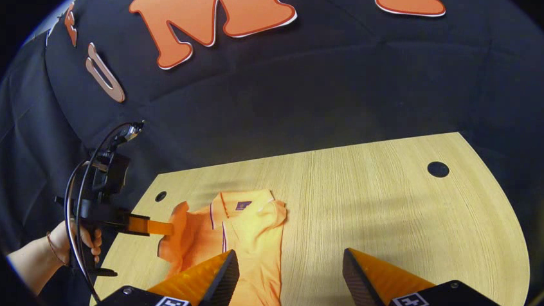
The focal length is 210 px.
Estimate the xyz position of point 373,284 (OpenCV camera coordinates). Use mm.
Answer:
(54, 78, 79)

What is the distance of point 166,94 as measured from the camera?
1.620 feet

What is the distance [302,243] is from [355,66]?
41.4cm

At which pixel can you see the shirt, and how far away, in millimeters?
[251, 292], 281 millimeters

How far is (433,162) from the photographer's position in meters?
0.400

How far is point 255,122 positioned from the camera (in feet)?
1.758

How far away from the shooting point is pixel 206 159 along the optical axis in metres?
0.688

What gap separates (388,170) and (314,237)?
0.826 ft

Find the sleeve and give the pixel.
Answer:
[181,231]

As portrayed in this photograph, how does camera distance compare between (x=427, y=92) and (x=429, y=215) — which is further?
(x=427, y=92)

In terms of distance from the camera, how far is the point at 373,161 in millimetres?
476

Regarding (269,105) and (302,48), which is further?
(269,105)

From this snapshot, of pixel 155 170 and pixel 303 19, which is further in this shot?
pixel 155 170

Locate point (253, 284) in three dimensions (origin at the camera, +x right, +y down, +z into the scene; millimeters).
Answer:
(-36, 259, 294)

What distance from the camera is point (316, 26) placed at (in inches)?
12.70

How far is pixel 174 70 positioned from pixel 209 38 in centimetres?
13.1

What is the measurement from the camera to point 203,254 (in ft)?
1.256

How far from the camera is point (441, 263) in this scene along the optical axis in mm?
205

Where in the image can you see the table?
(399, 215)

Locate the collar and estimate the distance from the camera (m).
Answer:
(242, 205), 0.477 m

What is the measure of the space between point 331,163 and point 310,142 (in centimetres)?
9.2
